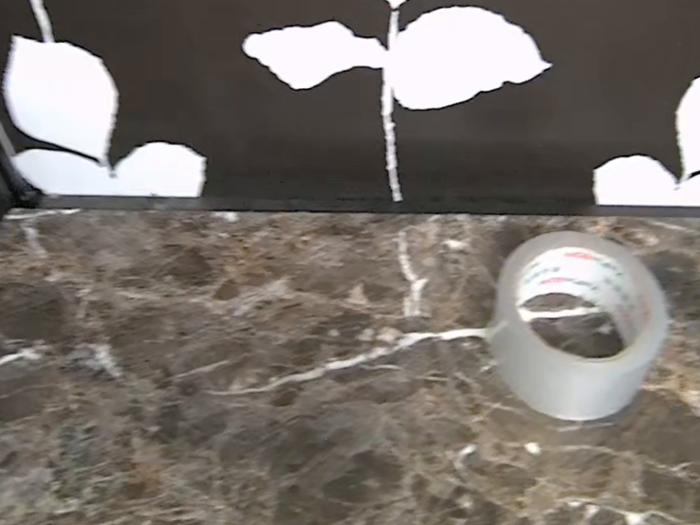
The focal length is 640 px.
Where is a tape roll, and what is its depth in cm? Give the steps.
Pixel: (580, 265)
Edges: (547, 413), (605, 239)
Size in the image = √((605 − 547)² + (413 − 239)²) = 183 px
Actual size ≈ 10.7 cm
Depth = focal length × actual size ÷ size in the image = 640 × 10.7 ÷ 183 = 37.4 cm
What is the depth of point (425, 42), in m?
0.42
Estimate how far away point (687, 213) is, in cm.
50.2
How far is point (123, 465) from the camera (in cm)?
33.7
